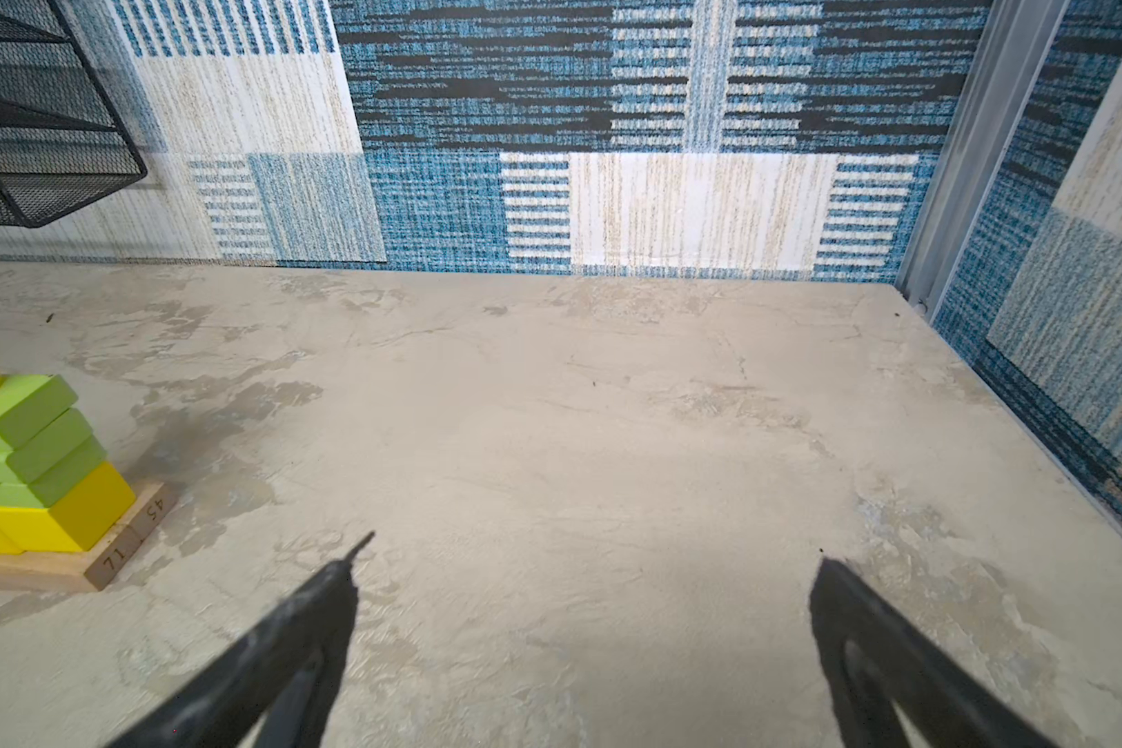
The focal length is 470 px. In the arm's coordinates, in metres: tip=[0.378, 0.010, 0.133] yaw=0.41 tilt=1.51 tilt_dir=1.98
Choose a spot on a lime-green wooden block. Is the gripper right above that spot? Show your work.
Lime-green wooden block: pixel (37, 493)
Going straight down, the gripper lands: below the image
Error right in the image ≈ -0.235 m
Error up in the image ≈ 0.085 m
Image right, in the arm's axes = (cos(yaw), sin(yaw)) = (cos(0.41), sin(0.41)) = (0.917, 0.399)
Image up, in the arm's axes = (-sin(yaw), cos(yaw)) = (-0.399, 0.917)
Move = error right · image right + error up · image up = -0.235 · (0.917, 0.399) + 0.085 · (-0.399, 0.917) = (-0.249, -0.016) m
Target = tip + move = (0.378, 0.010) + (-0.249, -0.016) = (0.129, -0.006) m
Distance to move = √((-0.249)² + (-0.016)²) = 0.250 m
Lined up (within 0.02 m)? 0.250 ≥ 0.02, so no
